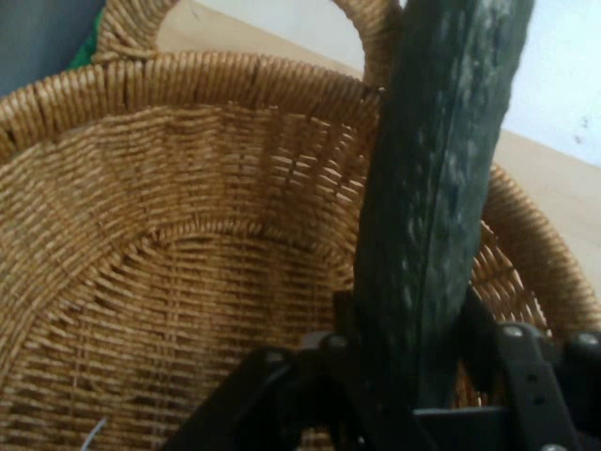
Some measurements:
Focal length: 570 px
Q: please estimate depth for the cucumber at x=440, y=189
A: 14.5 centimeters
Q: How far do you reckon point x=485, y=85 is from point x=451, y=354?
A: 7.2 centimeters
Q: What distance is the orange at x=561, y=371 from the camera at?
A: I can't answer that: there isn't an orange in the photo.
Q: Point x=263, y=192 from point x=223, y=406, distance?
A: 15.5 centimeters
